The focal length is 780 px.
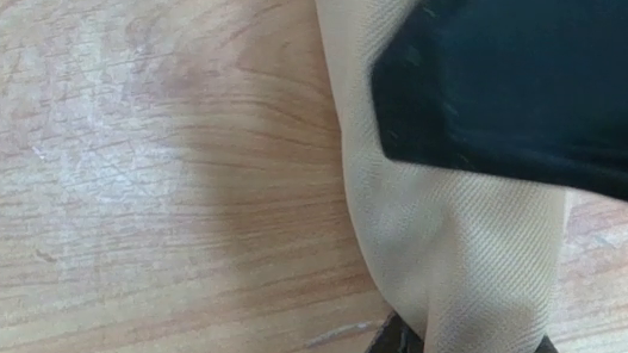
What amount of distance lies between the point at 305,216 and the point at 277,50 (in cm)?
3.1

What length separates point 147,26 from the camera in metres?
0.140

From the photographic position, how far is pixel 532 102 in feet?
0.254

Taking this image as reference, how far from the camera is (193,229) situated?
148 millimetres

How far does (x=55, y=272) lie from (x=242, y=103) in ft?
0.147

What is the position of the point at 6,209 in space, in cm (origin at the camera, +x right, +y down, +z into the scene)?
(-5.1, 0.6, 14.5)

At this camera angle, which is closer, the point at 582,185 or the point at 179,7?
the point at 582,185

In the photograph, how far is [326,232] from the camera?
0.150m

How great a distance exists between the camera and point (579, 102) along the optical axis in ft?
0.242

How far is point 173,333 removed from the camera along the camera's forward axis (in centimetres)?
15.2

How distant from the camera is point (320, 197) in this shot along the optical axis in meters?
0.148

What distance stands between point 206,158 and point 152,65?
0.018 meters

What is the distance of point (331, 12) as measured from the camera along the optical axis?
127mm

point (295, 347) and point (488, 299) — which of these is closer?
point (488, 299)

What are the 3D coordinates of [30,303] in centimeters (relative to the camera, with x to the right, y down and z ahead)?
(-4.9, 2.3, 14.9)

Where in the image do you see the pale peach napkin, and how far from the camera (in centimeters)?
(448, 236), 11.6 centimeters

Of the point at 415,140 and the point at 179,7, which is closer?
the point at 415,140
